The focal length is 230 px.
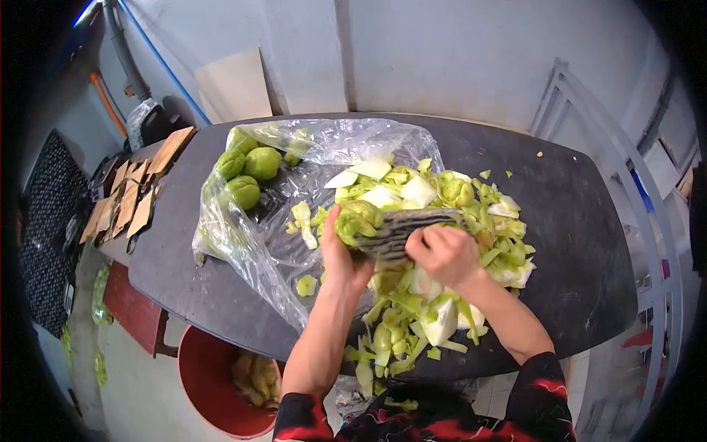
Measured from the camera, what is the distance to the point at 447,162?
590mm

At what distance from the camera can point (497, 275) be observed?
0.384m

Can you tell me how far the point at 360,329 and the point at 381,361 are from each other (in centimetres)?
7.2

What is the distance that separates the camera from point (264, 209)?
539mm

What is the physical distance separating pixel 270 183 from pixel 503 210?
603mm

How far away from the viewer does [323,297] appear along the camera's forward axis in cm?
29.9

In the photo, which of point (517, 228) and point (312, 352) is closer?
point (312, 352)

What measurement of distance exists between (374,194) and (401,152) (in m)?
0.191

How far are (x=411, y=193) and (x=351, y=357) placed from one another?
0.333 m

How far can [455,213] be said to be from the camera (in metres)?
0.380

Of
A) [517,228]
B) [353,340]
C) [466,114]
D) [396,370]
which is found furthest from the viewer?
[466,114]

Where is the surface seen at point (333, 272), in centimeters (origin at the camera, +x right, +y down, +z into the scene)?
(-4.0, 7.2, 29.8)

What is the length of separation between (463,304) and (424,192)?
233 mm

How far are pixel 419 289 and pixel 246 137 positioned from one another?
0.547 metres

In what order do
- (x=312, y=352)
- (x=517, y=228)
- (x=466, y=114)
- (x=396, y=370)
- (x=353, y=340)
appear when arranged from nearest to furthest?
(x=312, y=352) → (x=396, y=370) → (x=353, y=340) → (x=517, y=228) → (x=466, y=114)

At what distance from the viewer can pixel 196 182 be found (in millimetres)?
605

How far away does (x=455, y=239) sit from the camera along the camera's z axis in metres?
0.288

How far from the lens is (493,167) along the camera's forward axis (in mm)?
564

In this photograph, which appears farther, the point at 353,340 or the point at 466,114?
the point at 466,114

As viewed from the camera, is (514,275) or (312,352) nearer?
(312,352)

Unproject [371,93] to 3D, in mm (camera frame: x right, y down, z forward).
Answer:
(61, -846, 1354)

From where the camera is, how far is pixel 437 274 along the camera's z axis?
0.912 feet

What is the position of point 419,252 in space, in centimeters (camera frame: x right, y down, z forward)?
(7.2, 4.2, 28.2)
